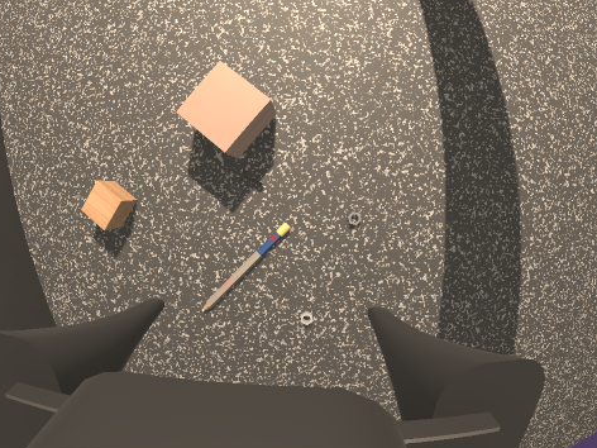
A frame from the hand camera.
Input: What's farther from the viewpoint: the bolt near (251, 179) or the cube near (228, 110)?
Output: the bolt
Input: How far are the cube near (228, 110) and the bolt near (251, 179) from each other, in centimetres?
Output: about 8.4 cm
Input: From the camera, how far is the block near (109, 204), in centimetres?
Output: about 34.0 cm
